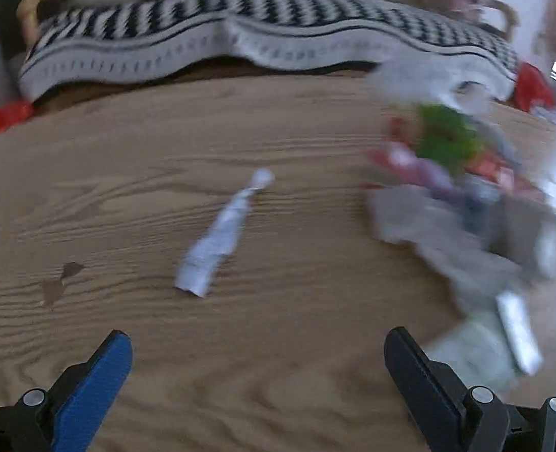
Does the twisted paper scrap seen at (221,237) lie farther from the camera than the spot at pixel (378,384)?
yes
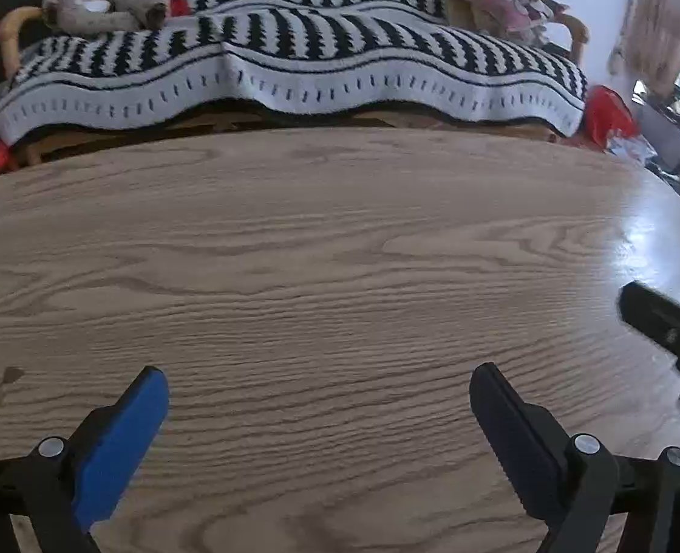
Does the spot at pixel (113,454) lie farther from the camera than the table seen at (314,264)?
no
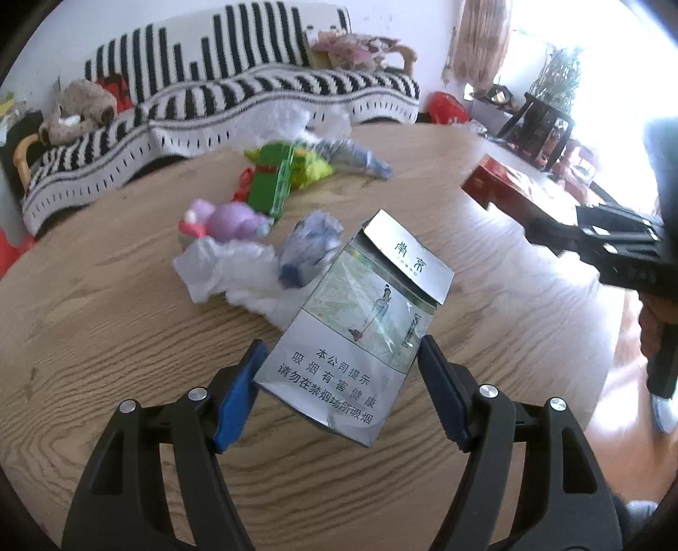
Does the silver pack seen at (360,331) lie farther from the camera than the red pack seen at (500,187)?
no
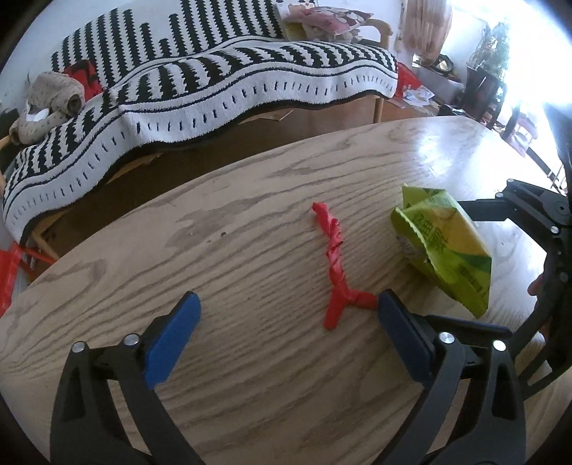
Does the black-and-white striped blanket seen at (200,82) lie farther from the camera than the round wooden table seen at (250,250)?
yes
